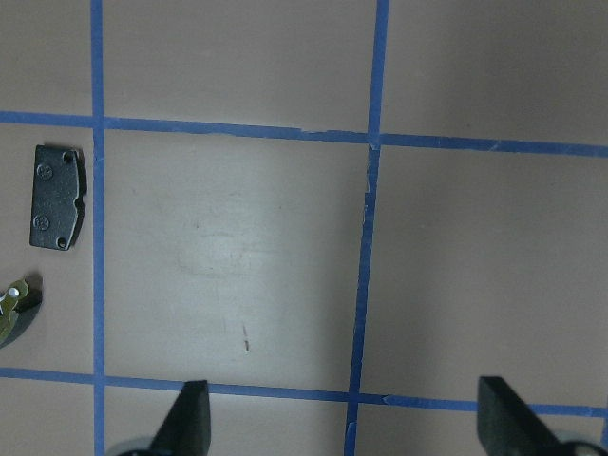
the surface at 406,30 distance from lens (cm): 36.5
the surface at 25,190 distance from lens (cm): 39.2
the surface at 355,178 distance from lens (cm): 38.4
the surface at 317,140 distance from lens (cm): 38.0
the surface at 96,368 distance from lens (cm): 41.5
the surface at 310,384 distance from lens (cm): 41.2
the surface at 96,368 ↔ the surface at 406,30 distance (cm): 41.0
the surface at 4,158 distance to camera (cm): 38.8
